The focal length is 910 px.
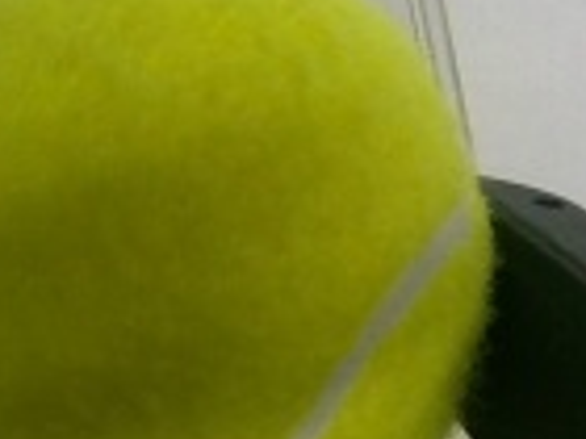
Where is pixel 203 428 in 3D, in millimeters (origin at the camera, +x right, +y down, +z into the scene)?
(-8, 18, 78)

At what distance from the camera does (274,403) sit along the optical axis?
79mm

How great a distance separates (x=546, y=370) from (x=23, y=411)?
0.166 feet

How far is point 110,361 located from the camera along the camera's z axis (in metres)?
0.07

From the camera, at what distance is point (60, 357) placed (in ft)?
0.25

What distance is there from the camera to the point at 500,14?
191 mm

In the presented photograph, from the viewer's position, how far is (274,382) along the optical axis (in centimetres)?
7.8

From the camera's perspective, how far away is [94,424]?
77 mm

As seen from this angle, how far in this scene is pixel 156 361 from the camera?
2.98 inches

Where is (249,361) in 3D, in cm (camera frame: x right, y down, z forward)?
(-0.4, 1.2, 7.7)

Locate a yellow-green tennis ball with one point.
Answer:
[144,265]

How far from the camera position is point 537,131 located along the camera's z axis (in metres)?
0.20
